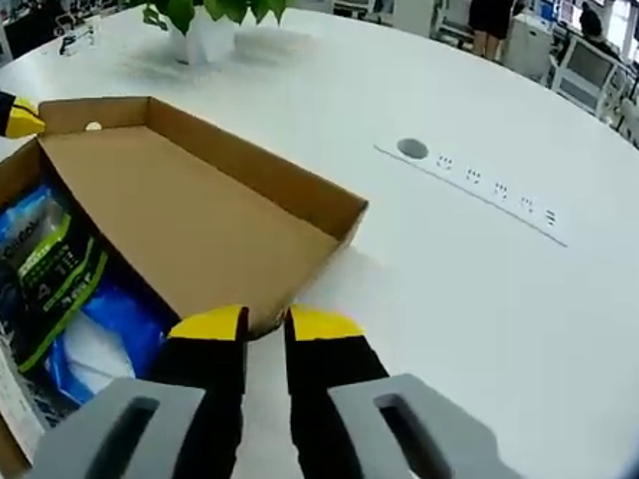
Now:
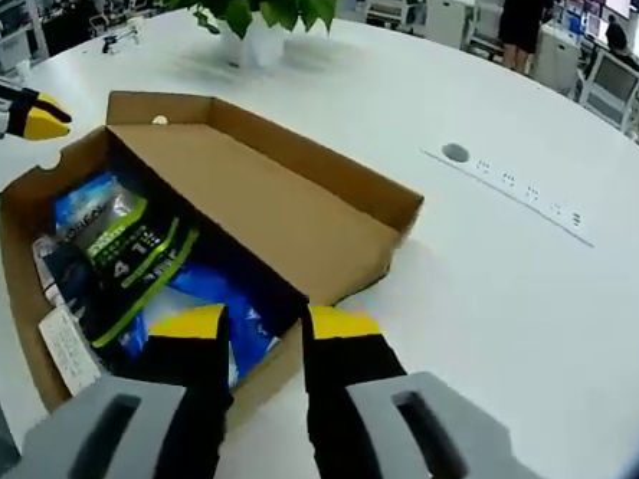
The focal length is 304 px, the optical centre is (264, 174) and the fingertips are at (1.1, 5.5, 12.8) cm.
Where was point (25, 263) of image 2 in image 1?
out of view
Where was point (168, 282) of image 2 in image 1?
[82, 306]
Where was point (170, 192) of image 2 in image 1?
[82, 212]
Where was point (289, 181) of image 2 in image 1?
[225, 187]
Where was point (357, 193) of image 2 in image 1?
[297, 199]
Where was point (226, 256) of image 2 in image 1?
[131, 280]
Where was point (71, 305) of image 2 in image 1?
[4, 327]
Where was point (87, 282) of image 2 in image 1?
[16, 305]
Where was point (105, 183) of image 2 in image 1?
[39, 198]
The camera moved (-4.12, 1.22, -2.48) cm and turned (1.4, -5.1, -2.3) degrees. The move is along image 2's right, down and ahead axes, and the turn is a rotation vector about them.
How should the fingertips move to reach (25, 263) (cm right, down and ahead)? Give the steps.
Match in image 1: out of view, so can't triangulate
Depth by eye: about 21.0 cm
Right of the camera: about -22.5 cm
Down from the camera: about 8.4 cm
From the fingertips = (right, down, depth) - fingertips = (-22.5, 8.4, 21.0) - (1.1, 5.5, 12.8) = (-23.6, 2.9, 8.2) cm
Between the fingers? no
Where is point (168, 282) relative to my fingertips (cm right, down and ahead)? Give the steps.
Match in image 1: (82, 306)
Lens distortion: too large to triangulate
Depth by eye: about 18.7 cm
Right of the camera: about -6.4 cm
Down from the camera: about 7.2 cm
From the fingertips = (right, down, depth) - fingertips = (-6.4, 7.2, 18.7) - (1.1, 5.5, 12.8) = (-7.5, 1.7, 5.9) cm
Between the fingers? no
